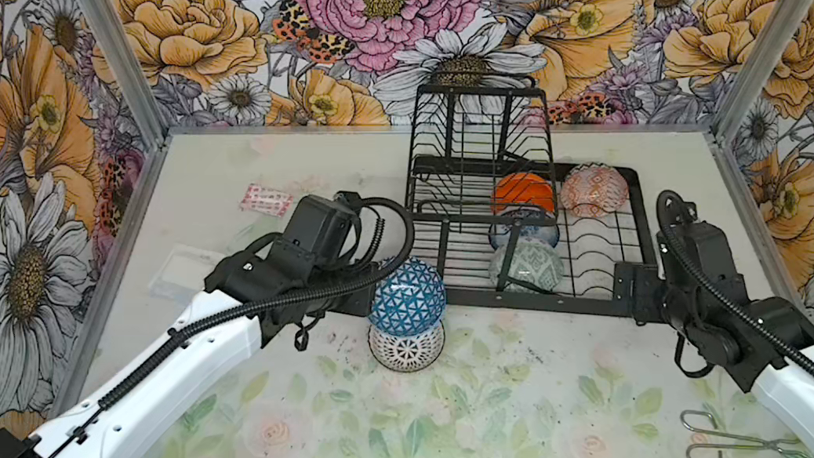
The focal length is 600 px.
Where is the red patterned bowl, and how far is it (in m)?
(592, 187), 1.098 m
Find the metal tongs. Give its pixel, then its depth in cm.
(683, 413), 86.8 cm
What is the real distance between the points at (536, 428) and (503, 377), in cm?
8.6
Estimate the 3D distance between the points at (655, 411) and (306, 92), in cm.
84.5
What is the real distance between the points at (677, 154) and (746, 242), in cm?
23.0
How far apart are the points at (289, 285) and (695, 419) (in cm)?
65.2
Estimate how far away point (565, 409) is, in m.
0.88
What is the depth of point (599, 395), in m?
0.89
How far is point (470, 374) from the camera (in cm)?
90.6
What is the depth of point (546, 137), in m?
0.89
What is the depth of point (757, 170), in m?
1.18
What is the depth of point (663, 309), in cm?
67.9
